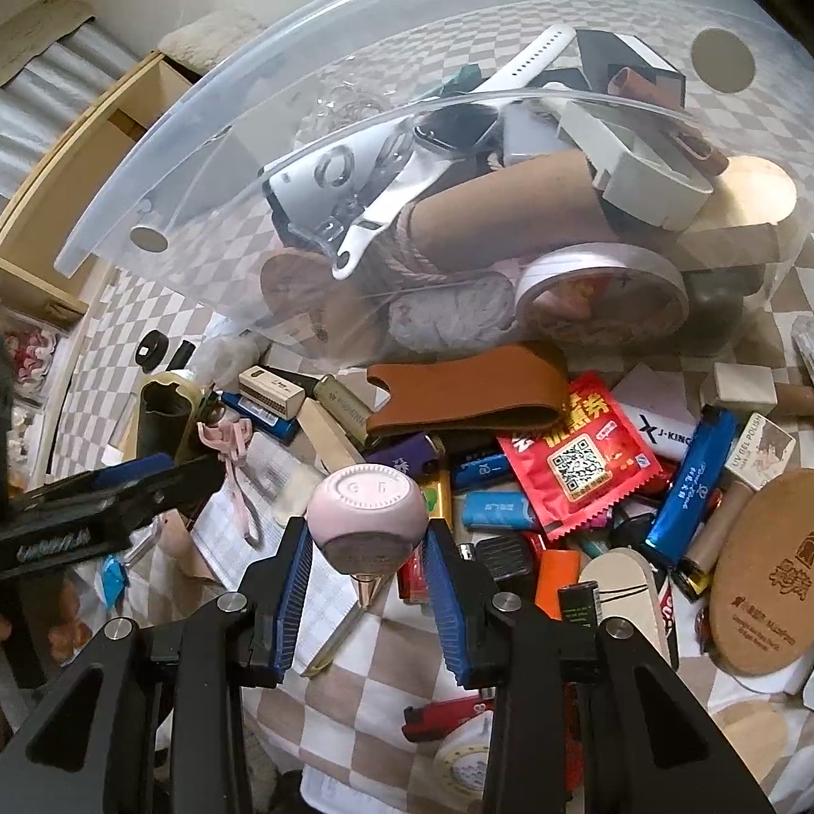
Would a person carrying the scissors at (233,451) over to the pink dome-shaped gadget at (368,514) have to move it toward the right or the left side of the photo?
right
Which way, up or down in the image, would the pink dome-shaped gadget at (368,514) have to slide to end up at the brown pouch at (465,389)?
up
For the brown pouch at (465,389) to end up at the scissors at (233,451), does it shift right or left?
left
